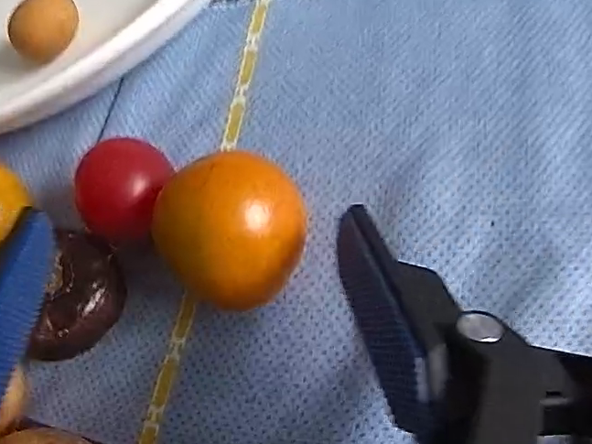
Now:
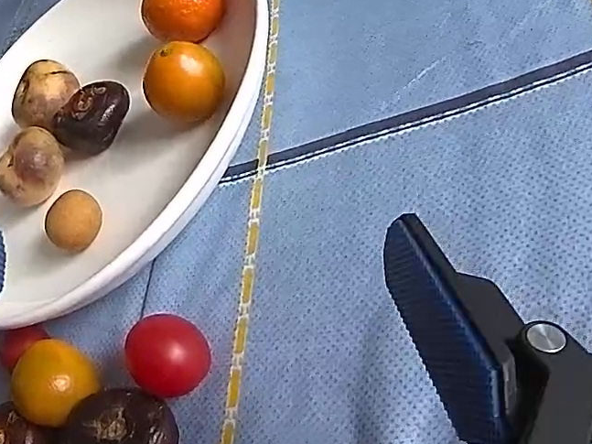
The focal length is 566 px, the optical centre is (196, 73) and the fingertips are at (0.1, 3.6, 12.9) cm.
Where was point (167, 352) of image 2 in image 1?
[126, 185]
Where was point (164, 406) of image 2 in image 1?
[112, 255]
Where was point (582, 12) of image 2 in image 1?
out of view
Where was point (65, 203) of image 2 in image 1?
[35, 3]
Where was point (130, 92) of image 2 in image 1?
out of view
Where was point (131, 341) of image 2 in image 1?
[83, 170]
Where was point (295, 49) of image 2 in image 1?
out of view
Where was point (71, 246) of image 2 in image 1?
[37, 54]
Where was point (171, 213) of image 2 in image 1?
[147, 23]
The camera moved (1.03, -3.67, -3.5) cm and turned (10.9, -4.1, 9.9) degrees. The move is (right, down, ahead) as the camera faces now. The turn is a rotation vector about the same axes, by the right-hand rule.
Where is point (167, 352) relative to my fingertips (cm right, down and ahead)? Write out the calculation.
Match in image 1: (126, 185)
Lens distortion: too large to triangulate
Estimated depth ≈ 17.7 cm
Right of the camera ≈ -1.0 cm
Down from the camera ≈ 9.6 cm
Offset = (right, down, depth) - fingertips = (-1.0, 9.6, 17.7) - (0.1, 3.6, 12.9) = (-1.1, 6.0, 4.8) cm
Is that point where the fingertips would close? no
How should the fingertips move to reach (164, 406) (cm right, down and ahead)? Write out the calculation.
Match in image 1: (112, 255)
Lens distortion: too large to triangulate
Estimated depth ≈ 17.6 cm
Right of the camera ≈ -1.2 cm
Down from the camera ≈ 11.8 cm
Offset = (right, down, depth) - fingertips = (-1.2, 11.8, 17.6) - (0.1, 3.6, 12.9) = (-1.3, 8.2, 4.7) cm
Is that point where the fingertips would close? no
